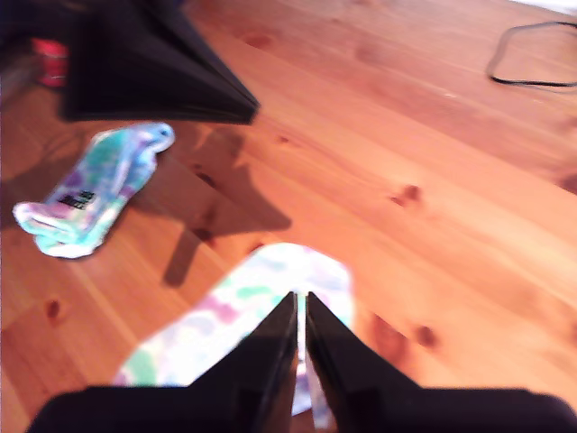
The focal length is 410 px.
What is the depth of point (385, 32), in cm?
50.7
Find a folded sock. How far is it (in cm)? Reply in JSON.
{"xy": [95, 190], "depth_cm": 41.9}
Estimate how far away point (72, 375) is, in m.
0.327
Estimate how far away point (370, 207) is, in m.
0.368
